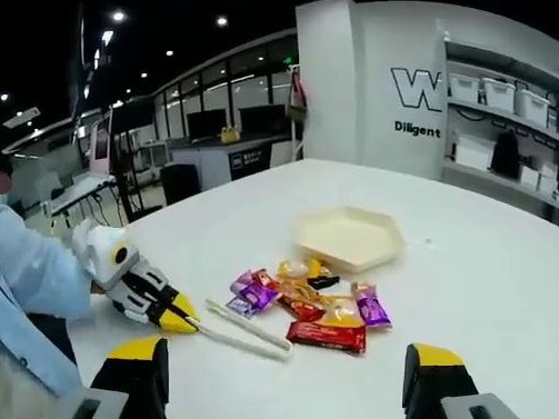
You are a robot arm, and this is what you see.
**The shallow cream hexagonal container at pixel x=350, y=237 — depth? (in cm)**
about 44.8 cm

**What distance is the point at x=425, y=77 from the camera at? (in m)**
about 1.852 m

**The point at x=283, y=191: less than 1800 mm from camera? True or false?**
true

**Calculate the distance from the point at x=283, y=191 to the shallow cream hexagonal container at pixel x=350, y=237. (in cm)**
about 33.9 cm

